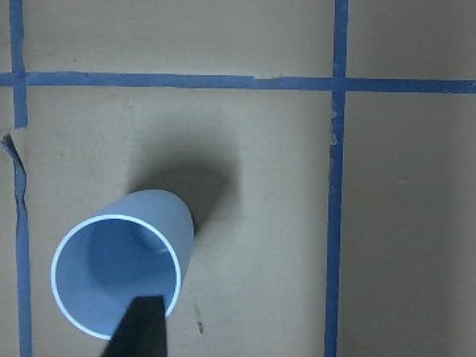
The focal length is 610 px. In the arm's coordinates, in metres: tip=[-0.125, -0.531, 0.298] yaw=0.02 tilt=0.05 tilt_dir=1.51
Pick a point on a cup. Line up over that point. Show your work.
Cup: at (125, 265)
Spot straight below the gripper: (318, 142)
Offset right in the picture ≈ -0.145 m
Offset up in the picture ≈ -0.085 m
Picture right, in the arm's axes = (cos(yaw), sin(yaw)) = (cos(0.02), sin(0.02)) = (1.000, 0.020)
Picture up, in the arm's axes = (-sin(yaw), cos(yaw)) = (-0.020, 1.000)
Move = offset right · picture right + offset up · picture up = -0.145 · (1.000, 0.020) + (-0.085) · (-0.020, 1.000) = (-0.143, -0.088) m
Goal = tip + move = (-0.125, -0.531) + (-0.143, -0.088) = (-0.268, -0.619) m
Length of the move = √((-0.143)² + (-0.088)²) = 0.168 m
Lined up to begin with (within 0.02 m)? 0.168 ≥ 0.02, so no
